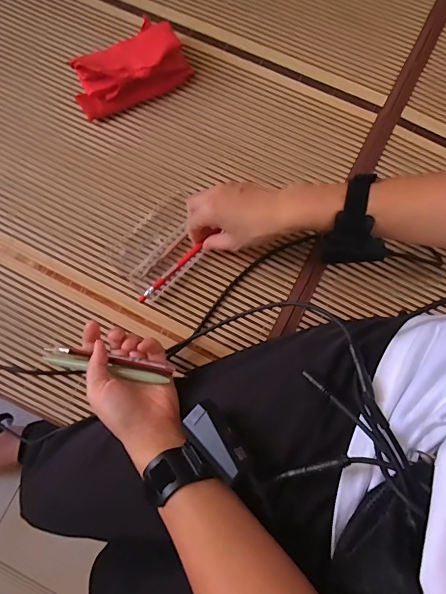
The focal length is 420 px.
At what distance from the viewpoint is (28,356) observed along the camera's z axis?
0.506 meters

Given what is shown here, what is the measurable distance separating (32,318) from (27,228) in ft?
0.391

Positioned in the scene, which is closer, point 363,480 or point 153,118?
point 363,480

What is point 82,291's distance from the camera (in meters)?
0.527

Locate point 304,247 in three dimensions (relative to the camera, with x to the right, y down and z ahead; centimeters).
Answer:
(10.4, -6.3, 53.4)

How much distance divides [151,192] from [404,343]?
14.30 inches

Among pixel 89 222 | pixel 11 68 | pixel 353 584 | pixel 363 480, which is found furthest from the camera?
pixel 11 68

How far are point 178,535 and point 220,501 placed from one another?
0.138 feet

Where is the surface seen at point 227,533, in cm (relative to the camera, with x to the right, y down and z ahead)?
(0.4, 17.7, 30.8)

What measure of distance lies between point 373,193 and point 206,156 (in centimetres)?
27.0

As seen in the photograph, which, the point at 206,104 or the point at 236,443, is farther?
the point at 206,104

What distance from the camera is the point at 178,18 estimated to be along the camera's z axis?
62.4 centimetres

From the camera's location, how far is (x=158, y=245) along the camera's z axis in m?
0.539

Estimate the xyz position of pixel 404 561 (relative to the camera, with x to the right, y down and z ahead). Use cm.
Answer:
(12.5, 18.2, 28.3)

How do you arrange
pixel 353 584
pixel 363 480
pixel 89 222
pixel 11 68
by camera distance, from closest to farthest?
pixel 353 584, pixel 363 480, pixel 89 222, pixel 11 68

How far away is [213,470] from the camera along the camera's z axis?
1.143ft

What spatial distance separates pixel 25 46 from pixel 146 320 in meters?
0.463

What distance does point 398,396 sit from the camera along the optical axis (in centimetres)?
36.0

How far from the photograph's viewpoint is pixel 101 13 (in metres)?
0.631

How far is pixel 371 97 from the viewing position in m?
0.577

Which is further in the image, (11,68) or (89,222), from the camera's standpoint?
(11,68)

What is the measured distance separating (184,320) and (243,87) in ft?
1.114

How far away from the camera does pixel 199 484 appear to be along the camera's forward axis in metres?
0.342
